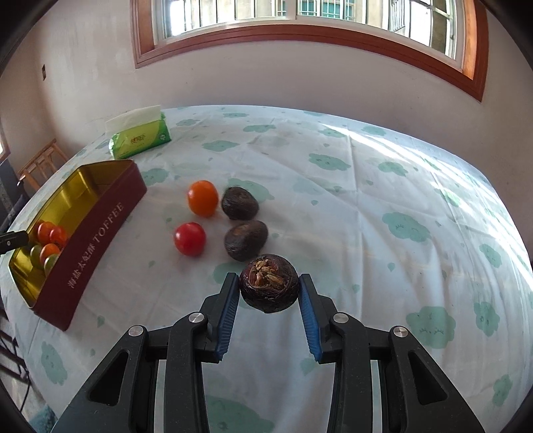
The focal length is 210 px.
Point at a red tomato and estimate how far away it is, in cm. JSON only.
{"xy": [189, 236], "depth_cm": 17.0}
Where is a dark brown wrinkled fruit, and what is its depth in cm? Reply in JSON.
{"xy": [269, 284], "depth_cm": 10.7}
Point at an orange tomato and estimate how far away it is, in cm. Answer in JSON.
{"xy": [202, 194], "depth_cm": 19.7}
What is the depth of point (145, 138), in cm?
33.1
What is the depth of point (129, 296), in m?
0.152
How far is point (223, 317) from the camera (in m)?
0.080
